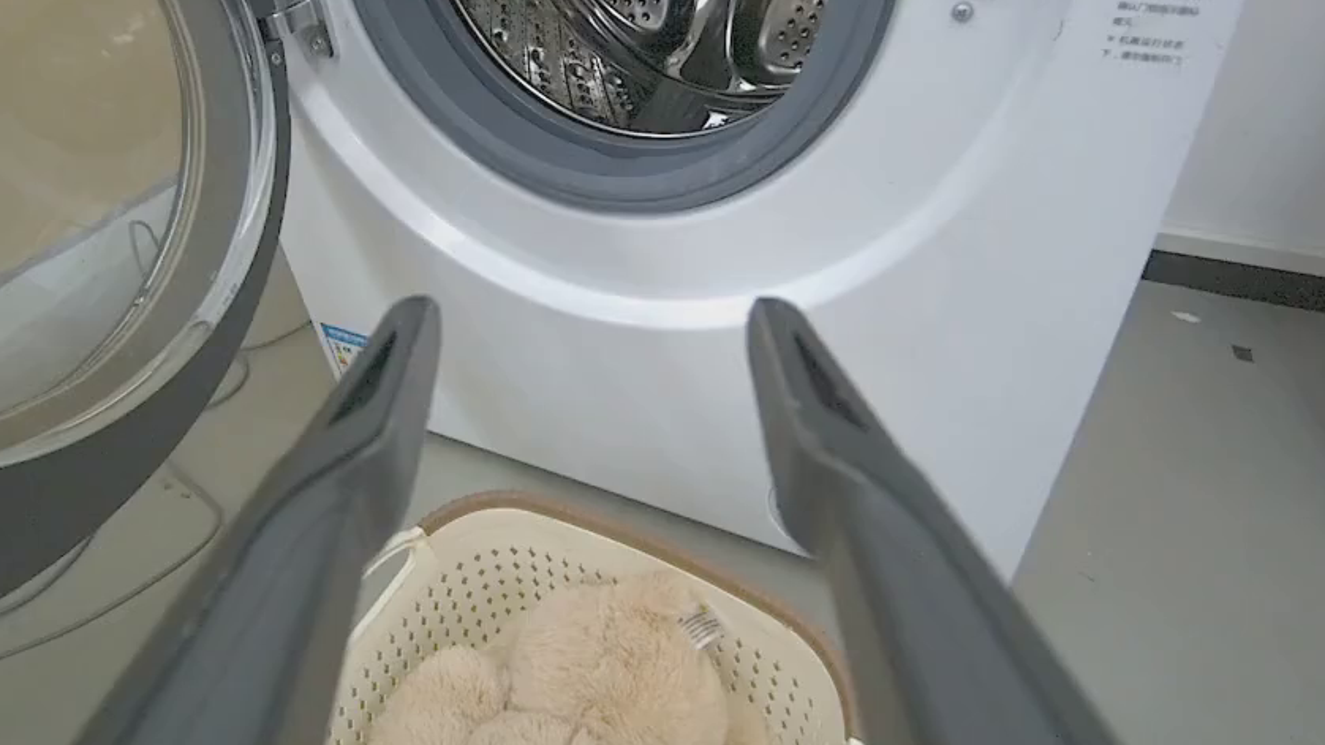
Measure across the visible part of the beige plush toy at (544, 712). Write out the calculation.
Physical span: about 23.7 cm
Edges: (380, 712), (758, 712)
Span in the image = 758 - 380 = 378 px
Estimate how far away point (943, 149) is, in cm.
39.3
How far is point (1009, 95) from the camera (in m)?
0.362
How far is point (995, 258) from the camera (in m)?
0.397
